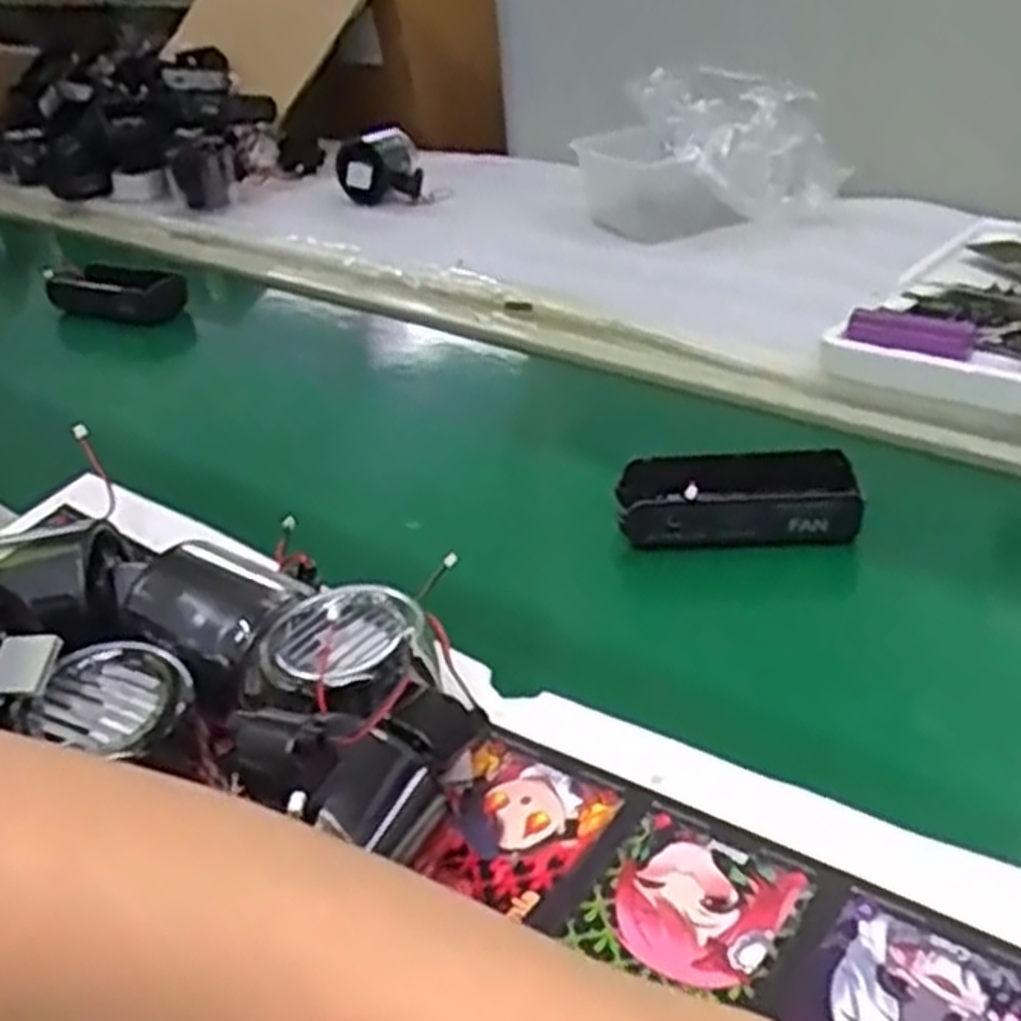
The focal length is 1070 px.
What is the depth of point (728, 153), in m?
0.774
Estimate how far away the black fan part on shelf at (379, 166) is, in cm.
94.6
